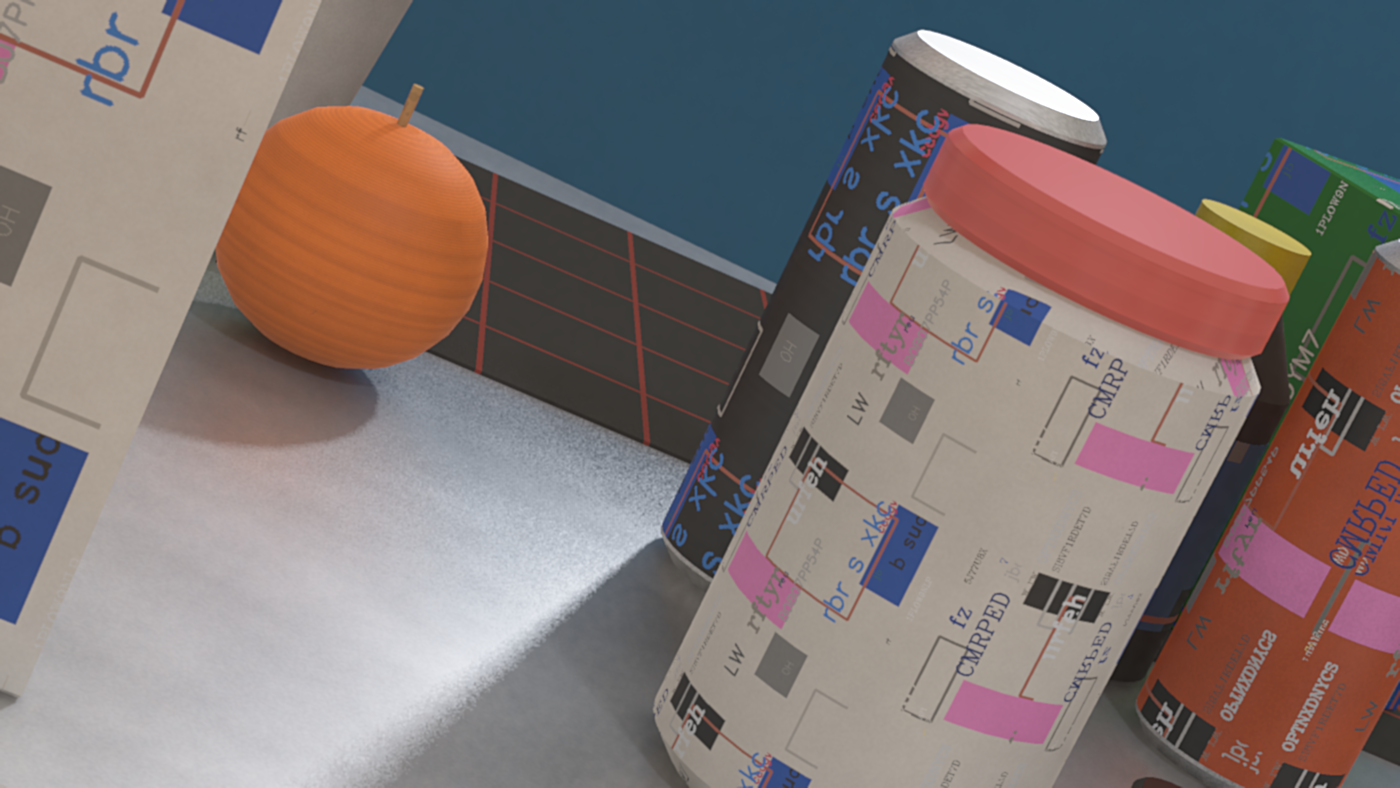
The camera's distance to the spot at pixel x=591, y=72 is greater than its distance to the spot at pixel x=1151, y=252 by 85.2 centimeters.
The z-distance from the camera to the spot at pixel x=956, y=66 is 72.0 centimeters.
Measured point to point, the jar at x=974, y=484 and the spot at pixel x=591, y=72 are 86.4 centimeters apart.
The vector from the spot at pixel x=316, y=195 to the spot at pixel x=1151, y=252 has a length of 23.4 centimeters.
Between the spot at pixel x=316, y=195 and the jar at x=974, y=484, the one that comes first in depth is the jar at x=974, y=484.
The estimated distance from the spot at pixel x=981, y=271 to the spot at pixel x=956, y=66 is 13.1 centimeters.
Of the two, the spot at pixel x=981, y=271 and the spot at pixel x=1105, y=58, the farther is the spot at pixel x=1105, y=58.
